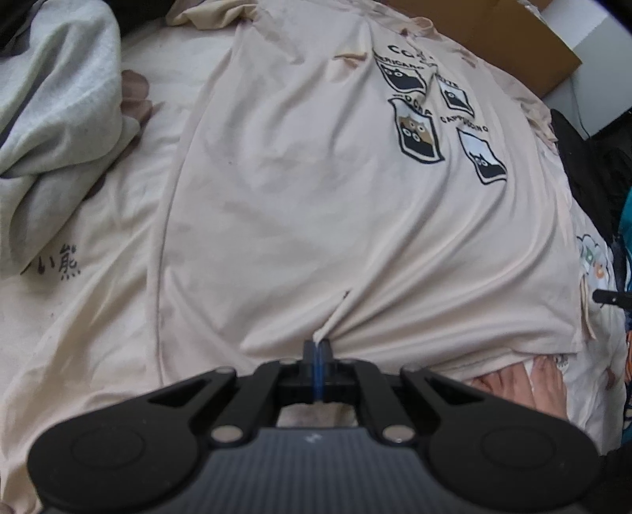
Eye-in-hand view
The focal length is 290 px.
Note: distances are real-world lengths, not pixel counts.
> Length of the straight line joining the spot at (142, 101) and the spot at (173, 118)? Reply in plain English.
Between the spot at (142, 101) and the spot at (173, 118), the distance is 40 mm.
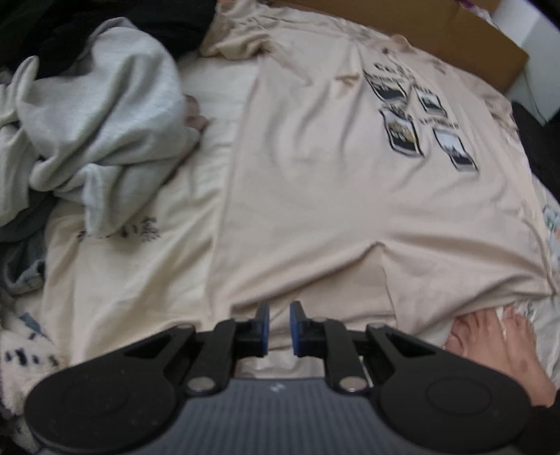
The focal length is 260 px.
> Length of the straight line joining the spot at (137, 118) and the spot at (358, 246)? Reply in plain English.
Between the spot at (137, 118) and the spot at (358, 246), the distance is 234 mm.
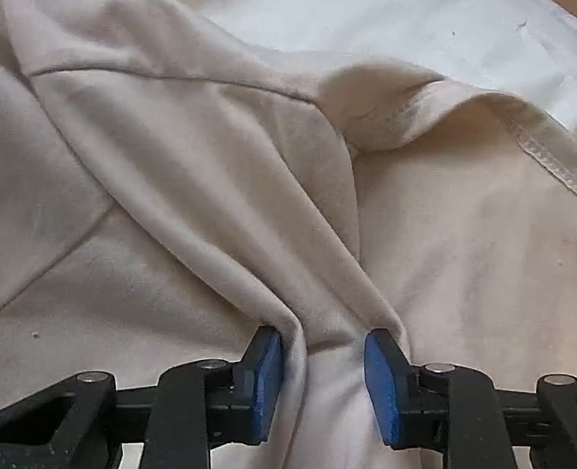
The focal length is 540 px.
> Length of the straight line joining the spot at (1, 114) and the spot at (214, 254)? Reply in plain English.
Between the spot at (1, 114) and the spot at (214, 254), the distance is 69 mm.
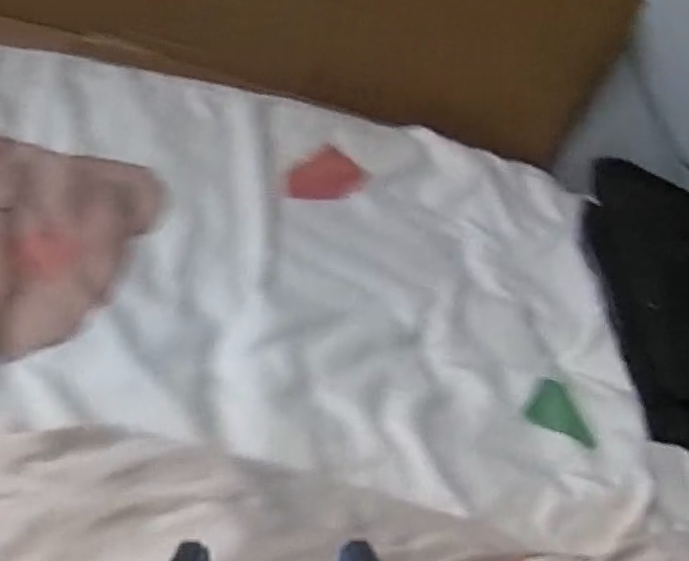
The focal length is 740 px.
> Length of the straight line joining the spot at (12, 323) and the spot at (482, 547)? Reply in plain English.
Between the spot at (12, 323) and the spot at (482, 547), the distance is 272 mm.
